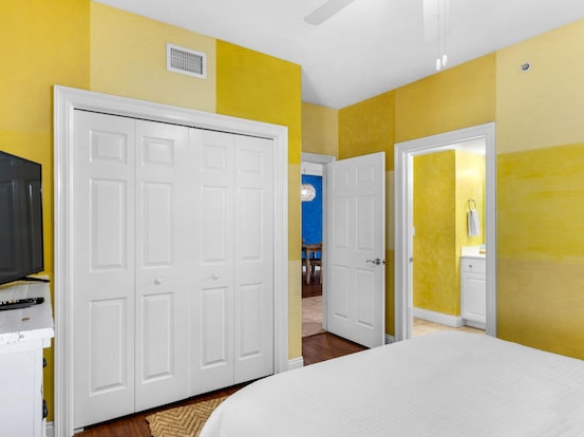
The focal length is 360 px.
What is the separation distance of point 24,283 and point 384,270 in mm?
2988

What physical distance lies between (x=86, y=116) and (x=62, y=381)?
1.61m

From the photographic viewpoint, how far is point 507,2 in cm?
233

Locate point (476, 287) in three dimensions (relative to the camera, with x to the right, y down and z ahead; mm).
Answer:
(2185, 821, 4372)

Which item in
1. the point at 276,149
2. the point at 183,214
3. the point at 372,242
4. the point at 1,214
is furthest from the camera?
the point at 372,242

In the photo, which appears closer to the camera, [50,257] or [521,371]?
[521,371]

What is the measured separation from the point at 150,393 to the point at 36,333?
1647 millimetres

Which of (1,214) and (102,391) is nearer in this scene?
(1,214)

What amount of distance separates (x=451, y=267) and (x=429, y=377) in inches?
134

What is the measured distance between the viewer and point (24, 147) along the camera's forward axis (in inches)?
80.6

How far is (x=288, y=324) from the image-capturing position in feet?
10.2

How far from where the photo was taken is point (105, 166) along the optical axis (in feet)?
7.55

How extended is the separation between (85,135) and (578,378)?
2.83 meters

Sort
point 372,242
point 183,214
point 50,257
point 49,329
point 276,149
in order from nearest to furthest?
1. point 49,329
2. point 50,257
3. point 183,214
4. point 276,149
5. point 372,242

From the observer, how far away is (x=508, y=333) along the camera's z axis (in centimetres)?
287

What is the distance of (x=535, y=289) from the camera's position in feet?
8.90

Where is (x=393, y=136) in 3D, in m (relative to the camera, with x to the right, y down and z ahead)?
(1.03, -0.83, 3.78)

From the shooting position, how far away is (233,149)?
2.85 meters

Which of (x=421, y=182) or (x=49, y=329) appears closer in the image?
(x=49, y=329)

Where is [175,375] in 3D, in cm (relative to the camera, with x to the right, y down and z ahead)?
(-83, 112, 255)

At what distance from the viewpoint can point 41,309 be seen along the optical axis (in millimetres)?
1295

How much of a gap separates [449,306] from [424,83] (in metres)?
2.70

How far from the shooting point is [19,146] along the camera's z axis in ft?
6.66
